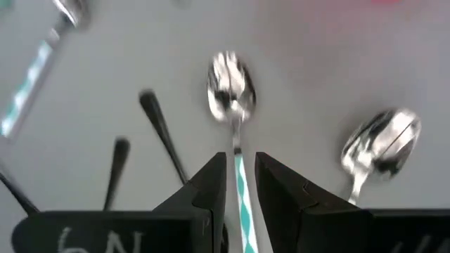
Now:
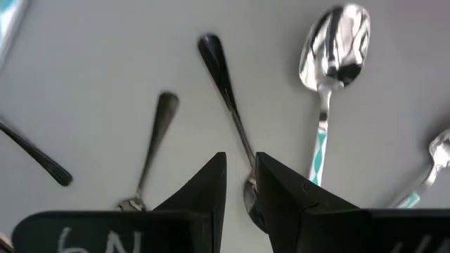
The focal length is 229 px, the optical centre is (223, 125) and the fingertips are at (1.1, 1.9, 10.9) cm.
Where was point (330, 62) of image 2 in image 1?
[230, 97]
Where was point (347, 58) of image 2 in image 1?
[241, 91]
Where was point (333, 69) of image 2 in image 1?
[236, 102]
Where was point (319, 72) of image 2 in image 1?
[226, 106]
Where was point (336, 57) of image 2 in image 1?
[232, 92]
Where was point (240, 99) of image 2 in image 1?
[174, 140]
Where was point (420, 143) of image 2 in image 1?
[334, 159]
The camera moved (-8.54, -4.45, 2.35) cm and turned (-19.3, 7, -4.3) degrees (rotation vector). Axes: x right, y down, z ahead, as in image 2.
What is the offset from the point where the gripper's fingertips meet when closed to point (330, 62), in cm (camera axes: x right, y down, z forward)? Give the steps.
In image 1: (230, 97)
Lens distortion: small
Corrected for the turn = (230, 97) rotated by (19.3, -7, 4.3) degrees = (206, 11)
Shift in x = 206 - 330 = -124 px
Pixels from centre = 206 - 223 = -17 px
Depth = (focal length · move right - pixels from centre · move ahead) / shift = (229 · (-8.54) - (-17) · 2.35) / (-124) = (-1955.66 - (-39.95)) / (-124) = -1915.71 / (-124) = 15.4 cm
Right of the camera = (x - centre x) · depth / focal length = (330 - 223) · 15.4 / 229 = 7.2 cm
Down from the camera = (y - centre y) · depth / focal length = (62 - 125) · 15.4 / 229 = -4.2 cm
Offset = (right, down, depth) - fingertips = (7.2, -4.2, 15.4) - (1.1, 1.9, 10.9) = (6.1, -6.1, 4.5) cm
Is that point where the fingertips would close? no
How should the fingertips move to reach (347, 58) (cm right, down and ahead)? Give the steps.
In image 1: (241, 91)
Lens distortion: small
Corrected for the turn = (241, 91) rotated by (19.3, -7, 4.3) degrees = (219, 5)
Shift in x = 219 - 347 = -128 px
Pixels from centre = 219 - 223 = -4 px
Depth = (focal length · move right - pixels from centre · move ahead) / shift = (229 · (-8.54) - (-4) · 2.35) / (-128) = (-1955.66 - (-9.4)) / (-128) = -1946.26 / (-128) = 15.2 cm
Right of the camera = (x - centre x) · depth / focal length = (347 - 223) · 15.2 / 229 = 8.2 cm
Down from the camera = (y - centre y) · depth / focal length = (58 - 125) · 15.2 / 229 = -4.4 cm
Offset = (right, down, depth) - fingertips = (8.2, -4.4, 15.2) - (1.1, 1.9, 10.9) = (7.1, -6.3, 4.3) cm
Is that point where the fingertips would close? no
